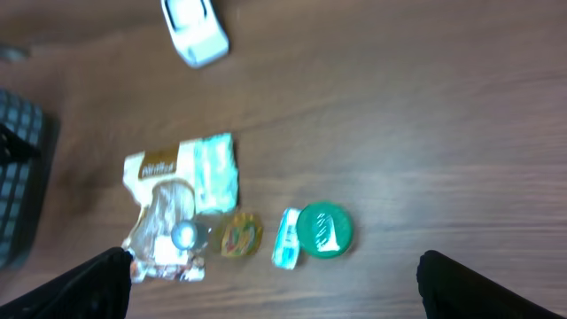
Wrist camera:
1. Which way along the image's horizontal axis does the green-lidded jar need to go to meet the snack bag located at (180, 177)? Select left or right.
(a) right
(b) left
b
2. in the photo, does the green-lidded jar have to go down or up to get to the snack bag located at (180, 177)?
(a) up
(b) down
a
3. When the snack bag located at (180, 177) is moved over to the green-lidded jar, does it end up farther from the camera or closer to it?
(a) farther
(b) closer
b
